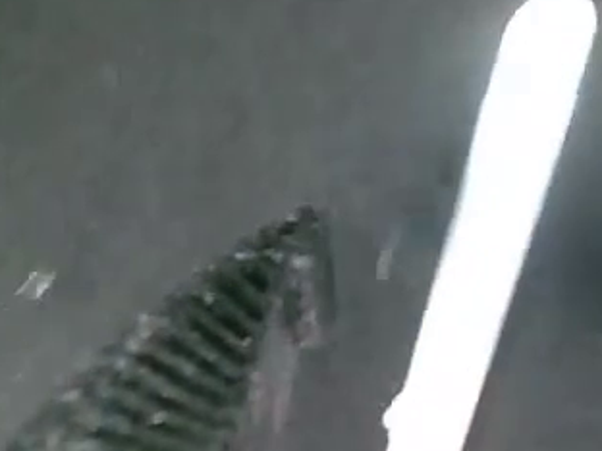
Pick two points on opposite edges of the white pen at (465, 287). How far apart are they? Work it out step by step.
Real size ~ 1.5 cm
Edge pixels: (435, 278), (509, 301)
Size in the image = sqrt((509 - 435)**2 + (301 - 278)**2) = 77 px
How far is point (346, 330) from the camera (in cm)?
16.5
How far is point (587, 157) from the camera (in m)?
0.150
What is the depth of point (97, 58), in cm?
14.1
